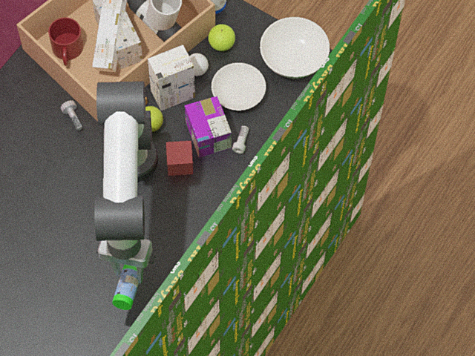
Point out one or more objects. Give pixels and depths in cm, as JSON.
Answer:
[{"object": "bolt", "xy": [70, 110], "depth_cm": 348.9}, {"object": "ball", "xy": [199, 64], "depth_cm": 352.0}]

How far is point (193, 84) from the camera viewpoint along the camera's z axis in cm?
347.8

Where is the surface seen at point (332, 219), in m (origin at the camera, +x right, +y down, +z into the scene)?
(0.270, 0.117, 3.944)

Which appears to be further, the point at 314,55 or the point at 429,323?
the point at 429,323

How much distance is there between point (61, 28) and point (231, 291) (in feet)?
2.810

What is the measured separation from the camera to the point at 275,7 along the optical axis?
4676mm

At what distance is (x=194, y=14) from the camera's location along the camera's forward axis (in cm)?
364.2

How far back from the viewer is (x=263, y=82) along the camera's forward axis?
11.573 ft

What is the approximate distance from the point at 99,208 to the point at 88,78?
0.699 meters

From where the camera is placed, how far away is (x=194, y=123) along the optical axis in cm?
340.8

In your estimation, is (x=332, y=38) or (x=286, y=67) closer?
(x=286, y=67)

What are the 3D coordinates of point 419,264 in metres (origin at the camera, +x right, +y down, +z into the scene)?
(0.559, 0.265, 4.276)

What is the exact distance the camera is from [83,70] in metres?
3.568

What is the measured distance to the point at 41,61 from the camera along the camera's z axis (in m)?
3.534

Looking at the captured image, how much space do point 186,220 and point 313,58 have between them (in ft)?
1.821

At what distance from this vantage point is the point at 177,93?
3.479 m

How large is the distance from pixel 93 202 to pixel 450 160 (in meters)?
1.455

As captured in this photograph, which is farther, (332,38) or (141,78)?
(332,38)
